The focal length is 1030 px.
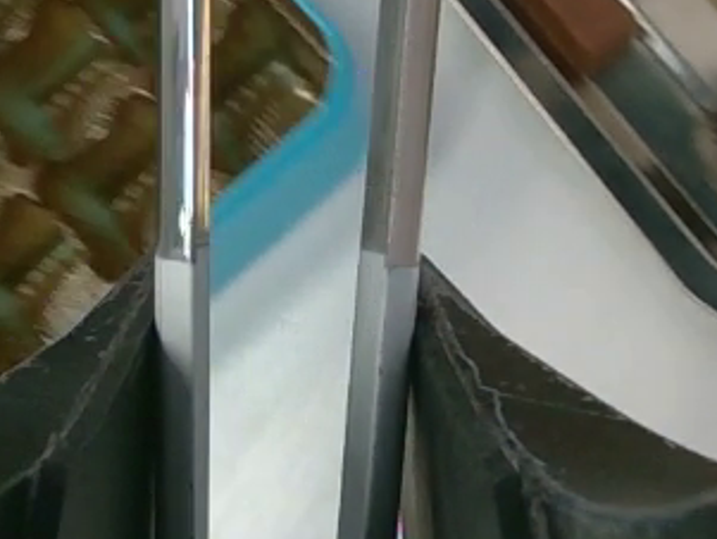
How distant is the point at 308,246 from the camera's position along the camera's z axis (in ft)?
1.05

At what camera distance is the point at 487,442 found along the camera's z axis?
82mm

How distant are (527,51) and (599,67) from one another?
0.90 inches

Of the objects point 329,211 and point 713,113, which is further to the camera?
point 329,211

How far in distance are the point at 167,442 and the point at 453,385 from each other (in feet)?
0.11

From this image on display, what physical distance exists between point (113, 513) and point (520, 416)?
1.37 inches

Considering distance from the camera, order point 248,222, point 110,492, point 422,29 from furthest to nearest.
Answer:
point 248,222, point 422,29, point 110,492

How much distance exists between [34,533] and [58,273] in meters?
0.27

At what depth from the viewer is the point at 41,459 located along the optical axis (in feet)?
0.25

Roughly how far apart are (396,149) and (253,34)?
19.9 centimetres

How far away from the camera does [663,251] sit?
30.0 centimetres

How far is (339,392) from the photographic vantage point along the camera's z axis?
0.32 metres

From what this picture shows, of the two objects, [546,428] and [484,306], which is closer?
[546,428]

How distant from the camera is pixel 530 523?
0.206ft

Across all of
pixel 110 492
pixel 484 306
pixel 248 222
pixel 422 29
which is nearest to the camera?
pixel 110 492

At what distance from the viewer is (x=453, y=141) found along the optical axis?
0.32 metres

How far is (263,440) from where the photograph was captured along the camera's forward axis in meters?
0.32

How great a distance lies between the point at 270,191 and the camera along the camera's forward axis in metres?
0.28

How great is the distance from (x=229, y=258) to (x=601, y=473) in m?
0.24

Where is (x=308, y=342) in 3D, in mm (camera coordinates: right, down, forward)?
(-16, 21, 317)

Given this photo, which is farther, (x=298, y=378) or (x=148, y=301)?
(x=298, y=378)

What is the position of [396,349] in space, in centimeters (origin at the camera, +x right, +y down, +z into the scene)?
(0.4, 0.8, 11.5)

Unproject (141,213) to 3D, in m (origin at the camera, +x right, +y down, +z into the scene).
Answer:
(-0.068, -0.018, 0.319)
